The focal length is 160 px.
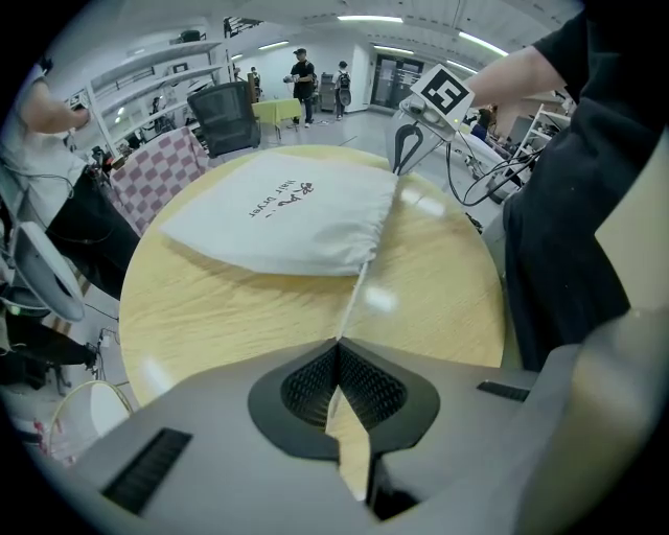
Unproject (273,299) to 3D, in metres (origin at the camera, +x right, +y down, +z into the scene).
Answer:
(-0.059, 0.033, 0.143)

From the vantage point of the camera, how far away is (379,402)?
0.067 meters

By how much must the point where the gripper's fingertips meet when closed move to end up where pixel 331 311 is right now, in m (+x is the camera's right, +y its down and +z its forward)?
(-0.011, -0.010, 0.032)

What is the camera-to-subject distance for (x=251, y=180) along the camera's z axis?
229mm

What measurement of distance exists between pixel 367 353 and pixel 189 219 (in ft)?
0.890

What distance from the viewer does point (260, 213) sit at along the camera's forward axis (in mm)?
191

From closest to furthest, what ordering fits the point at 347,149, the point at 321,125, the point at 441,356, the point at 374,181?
the point at 441,356
the point at 374,181
the point at 347,149
the point at 321,125

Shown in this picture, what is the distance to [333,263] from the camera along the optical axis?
16.2 cm

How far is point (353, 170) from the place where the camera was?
0.267 metres

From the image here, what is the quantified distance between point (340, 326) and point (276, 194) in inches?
7.80

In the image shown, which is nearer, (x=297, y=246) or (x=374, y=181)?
(x=297, y=246)

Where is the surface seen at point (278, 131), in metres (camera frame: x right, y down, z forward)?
(-1.204, -2.850, 2.668)

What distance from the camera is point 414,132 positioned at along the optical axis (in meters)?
0.211

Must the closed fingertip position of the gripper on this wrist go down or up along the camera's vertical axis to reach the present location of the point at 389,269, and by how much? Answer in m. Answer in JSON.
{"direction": "up", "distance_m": 0.048}

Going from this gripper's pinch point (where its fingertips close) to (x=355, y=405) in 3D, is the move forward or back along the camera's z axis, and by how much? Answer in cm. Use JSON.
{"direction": "back", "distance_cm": 2.7}

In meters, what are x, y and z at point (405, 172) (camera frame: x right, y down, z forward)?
(0.131, -0.172, 0.257)

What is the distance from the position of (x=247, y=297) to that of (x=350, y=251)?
117mm

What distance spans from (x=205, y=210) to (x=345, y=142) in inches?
124.74

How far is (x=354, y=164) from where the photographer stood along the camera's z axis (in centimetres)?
28.3

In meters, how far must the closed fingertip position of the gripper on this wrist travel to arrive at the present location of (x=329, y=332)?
0.026

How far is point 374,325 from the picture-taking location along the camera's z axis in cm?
13.8

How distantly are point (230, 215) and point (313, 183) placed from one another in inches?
5.26

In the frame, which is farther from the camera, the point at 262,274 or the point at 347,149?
the point at 347,149

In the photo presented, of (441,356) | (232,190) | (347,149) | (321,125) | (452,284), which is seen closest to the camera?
(441,356)

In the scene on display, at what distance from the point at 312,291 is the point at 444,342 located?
144mm

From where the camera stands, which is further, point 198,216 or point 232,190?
point 232,190

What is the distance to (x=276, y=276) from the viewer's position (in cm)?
15.6
